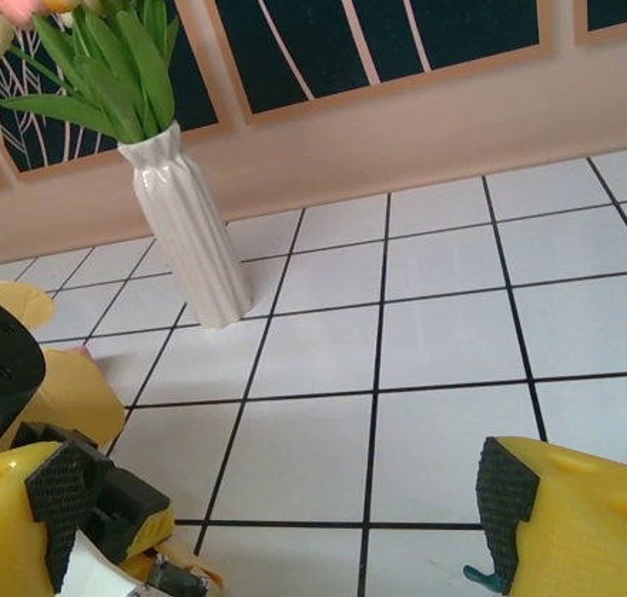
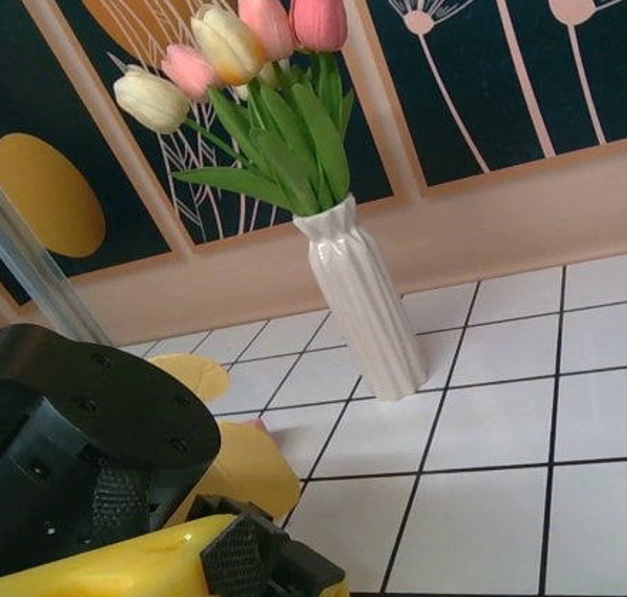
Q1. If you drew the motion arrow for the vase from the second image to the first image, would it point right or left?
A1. left

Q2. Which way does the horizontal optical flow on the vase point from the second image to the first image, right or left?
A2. left

